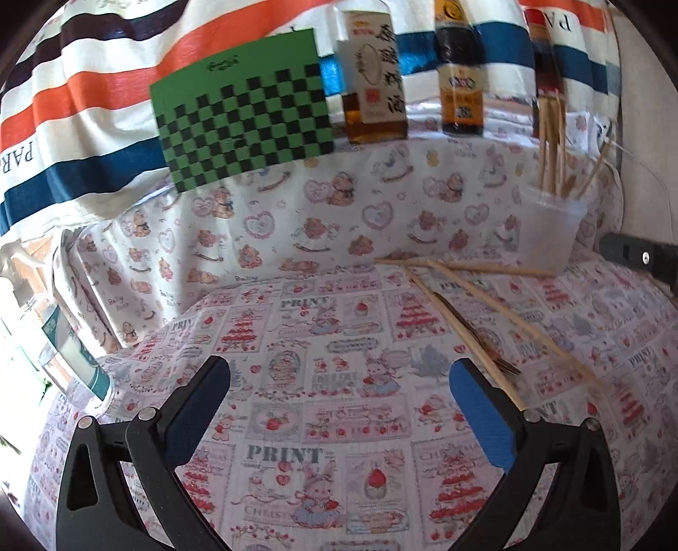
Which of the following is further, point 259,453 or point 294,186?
point 294,186

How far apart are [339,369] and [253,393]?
7.4 centimetres

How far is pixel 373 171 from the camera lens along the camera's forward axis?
10.09 inches

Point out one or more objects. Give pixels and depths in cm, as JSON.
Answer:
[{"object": "dark fork", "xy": [487, 343], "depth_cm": 19.3}, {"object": "cup", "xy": [551, 229], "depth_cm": 21.9}]

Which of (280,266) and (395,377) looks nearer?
(395,377)

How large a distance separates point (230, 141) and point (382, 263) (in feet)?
0.732

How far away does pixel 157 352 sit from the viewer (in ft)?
0.885

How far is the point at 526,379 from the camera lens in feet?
0.506

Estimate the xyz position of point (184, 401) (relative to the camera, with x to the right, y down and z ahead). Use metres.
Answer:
(-0.051, 0.039, 0.069)

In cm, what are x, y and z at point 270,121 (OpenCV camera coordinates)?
(-6.2, -14.9, 20.0)

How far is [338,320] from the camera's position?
251 mm

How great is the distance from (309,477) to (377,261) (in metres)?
0.248

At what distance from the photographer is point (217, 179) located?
0.753ft

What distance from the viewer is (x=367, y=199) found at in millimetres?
273

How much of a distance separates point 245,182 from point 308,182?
67 mm

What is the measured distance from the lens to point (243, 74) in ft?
0.548

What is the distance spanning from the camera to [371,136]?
250 mm

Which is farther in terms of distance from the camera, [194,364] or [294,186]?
[294,186]
